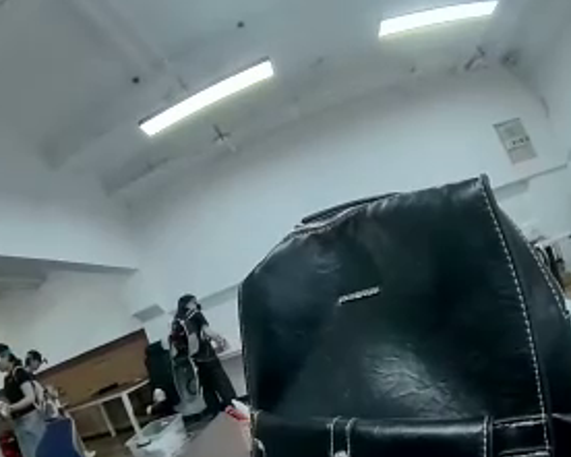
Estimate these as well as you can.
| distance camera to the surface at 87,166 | 3.35 meters |
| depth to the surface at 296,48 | 3.13 meters |
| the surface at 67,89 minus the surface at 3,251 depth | 0.50 meters |
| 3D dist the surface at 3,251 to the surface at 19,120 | 1.29 meters |
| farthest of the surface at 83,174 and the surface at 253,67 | The surface at 83,174 |
